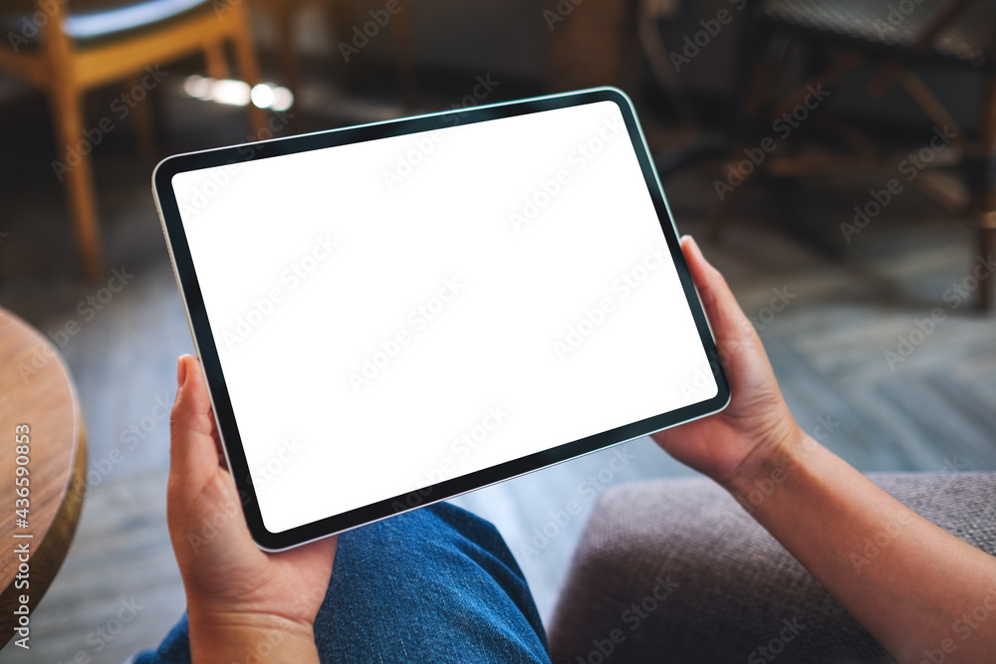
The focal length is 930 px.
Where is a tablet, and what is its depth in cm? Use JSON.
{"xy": [431, 307], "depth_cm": 46.4}
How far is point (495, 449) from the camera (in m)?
0.46
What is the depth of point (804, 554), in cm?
49.7
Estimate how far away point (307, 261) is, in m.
0.45
